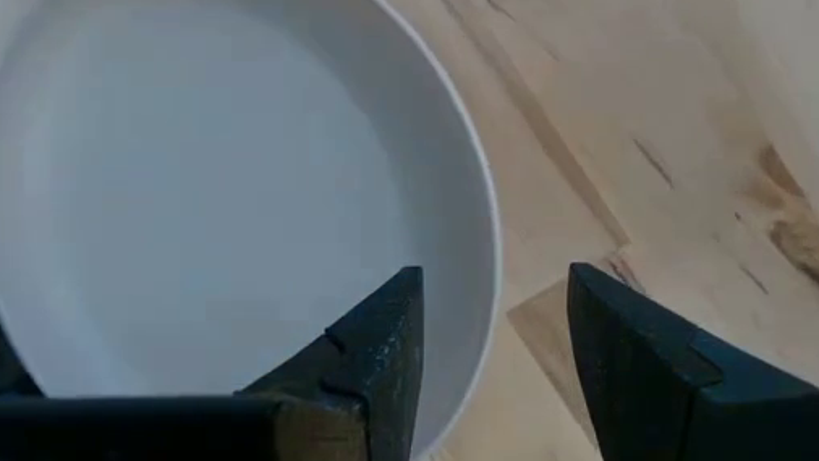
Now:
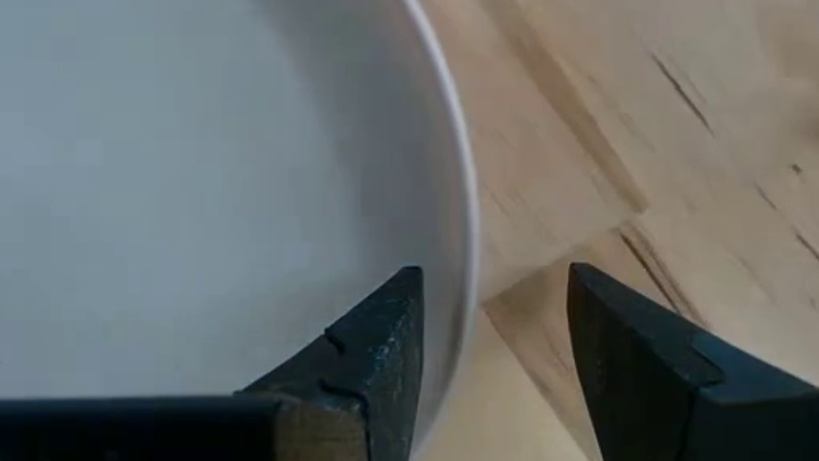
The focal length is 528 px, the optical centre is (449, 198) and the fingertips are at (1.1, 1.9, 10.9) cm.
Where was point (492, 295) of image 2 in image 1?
[512, 306]
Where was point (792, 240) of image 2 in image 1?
[737, 269]
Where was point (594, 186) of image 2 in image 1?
[589, 226]
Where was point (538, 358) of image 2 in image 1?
[549, 356]
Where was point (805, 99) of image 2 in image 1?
[741, 166]
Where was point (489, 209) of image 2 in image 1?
[510, 237]
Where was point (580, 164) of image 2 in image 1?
[578, 209]
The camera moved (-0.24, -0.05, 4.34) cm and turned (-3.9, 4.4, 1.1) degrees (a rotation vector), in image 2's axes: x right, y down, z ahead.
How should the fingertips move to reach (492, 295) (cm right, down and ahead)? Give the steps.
In image 1: (512, 306)
Lens distortion: small
Corrected for the turn = (512, 306) rotated by (3.9, -4.4, -1.1) degrees = (472, 268)
Parallax in y = 268 - 295 = -27 px
Pixels from centre = 268 - 198 = 70 px
Depth = (focal length × move down - pixels from centre × move ahead) / parallax = (528 × (-0.05) - 70 × 4.34) / (-27) = (-26.4 - 303.8) / (-27) = -330.2 / (-27) = 12.2 cm
Right of the camera = (x - centre x) × depth / focal length = (492 - 449) × 12.2 / 528 = 1.0 cm
Down from the camera = (y - centre y) × depth / focal length = (295 - 198) × 12.2 / 528 = 2.2 cm
From the fingertips = (right, down, depth) - fingertips = (1.0, 2.2, 12.2) - (1.1, 1.9, 10.9) = (-0.1, 0.3, 1.3) cm
Between the fingers? maybe
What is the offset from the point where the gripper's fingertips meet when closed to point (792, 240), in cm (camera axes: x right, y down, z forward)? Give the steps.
In image 1: (737, 269)
Lens distortion: small
Corrected for the turn = (737, 269) rotated by (3.9, -4.4, -1.1) degrees = (686, 226)
Parallax in x = 686 - 792 = -106 px
Pixels from centre = 686 - 449 = 237 px
Depth = (focal length × move right - pixels from centre × move ahead) / parallax = (528 × (-0.24) - 237 × 4.34) / (-106) = (-126.72 - 1028.58) / (-106) = -1155.3 / (-106) = 10.9 cm
Right of the camera = (x - centre x) × depth / focal length = (792 - 449) × 10.9 / 528 = 7.1 cm
Down from the camera = (y - centre y) × depth / focal length = (240 - 198) × 10.9 / 528 = 0.9 cm
From the fingertips = (right, down, depth) - fingertips = (7.1, 0.9, 10.9) - (1.1, 1.9, 10.9) = (6.0, -1.0, 0.0) cm
Between the fingers? no
